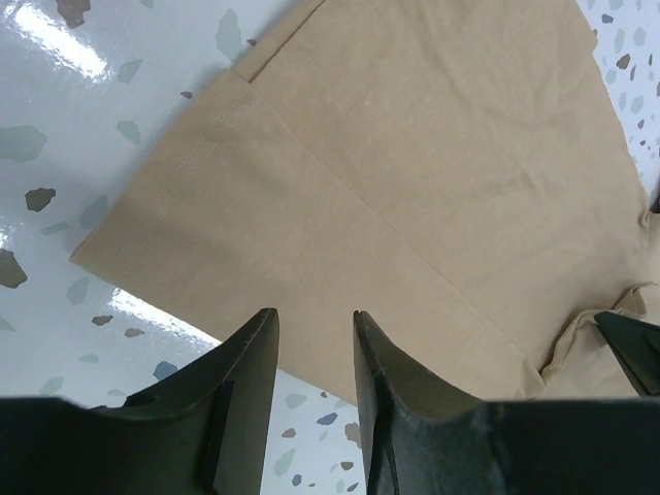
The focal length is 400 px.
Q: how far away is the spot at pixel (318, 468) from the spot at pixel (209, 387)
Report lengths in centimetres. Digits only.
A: 25.2
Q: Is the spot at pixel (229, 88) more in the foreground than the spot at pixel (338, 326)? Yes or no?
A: yes
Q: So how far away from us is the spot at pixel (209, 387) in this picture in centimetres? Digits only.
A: 7.8
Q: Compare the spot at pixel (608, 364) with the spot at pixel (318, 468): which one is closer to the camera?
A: spot at pixel (318, 468)
